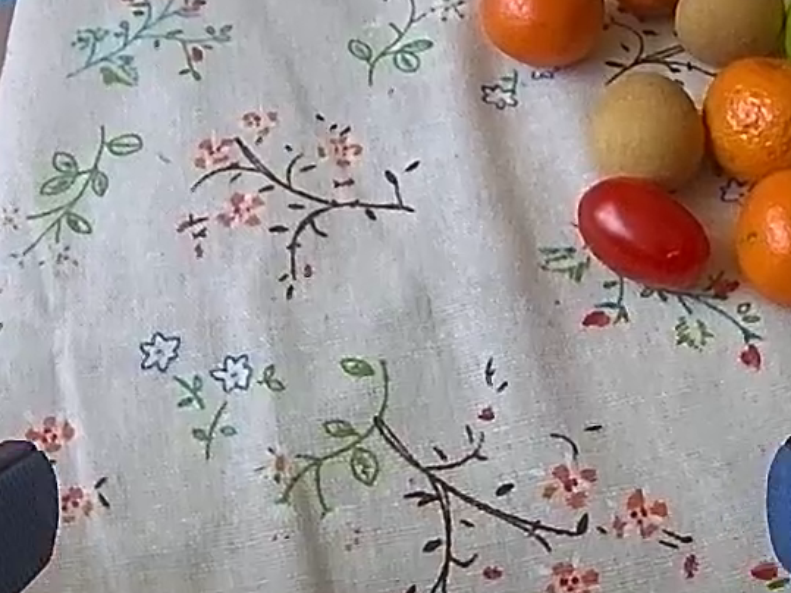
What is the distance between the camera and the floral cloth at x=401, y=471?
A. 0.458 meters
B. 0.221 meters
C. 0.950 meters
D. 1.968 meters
B. 0.221 meters
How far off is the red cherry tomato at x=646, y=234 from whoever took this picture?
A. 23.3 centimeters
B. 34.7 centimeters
A. 23.3 centimeters
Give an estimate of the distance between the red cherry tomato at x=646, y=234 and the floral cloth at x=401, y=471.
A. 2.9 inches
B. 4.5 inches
A. 2.9 inches
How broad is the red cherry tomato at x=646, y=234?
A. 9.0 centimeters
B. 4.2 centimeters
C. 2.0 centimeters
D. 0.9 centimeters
C. 2.0 centimeters
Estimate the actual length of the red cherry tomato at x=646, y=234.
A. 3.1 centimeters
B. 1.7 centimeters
A. 3.1 centimeters
